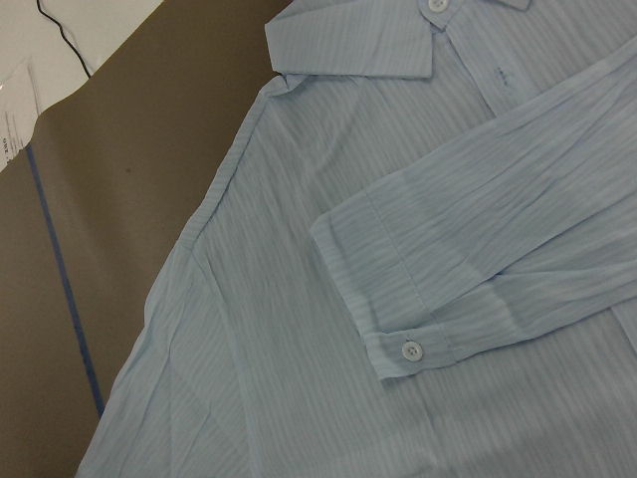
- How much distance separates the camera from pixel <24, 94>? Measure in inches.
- Around 27.3 inches.
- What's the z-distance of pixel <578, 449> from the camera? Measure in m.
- Pixel <578, 449> sits about 0.236 meters away.
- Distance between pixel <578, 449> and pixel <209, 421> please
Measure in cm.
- About 24.8 centimeters, straight-line.
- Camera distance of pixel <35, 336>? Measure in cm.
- Looks like 46.3 centimeters.
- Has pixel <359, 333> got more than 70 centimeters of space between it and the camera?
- No.
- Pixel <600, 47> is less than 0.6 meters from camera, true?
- Yes.
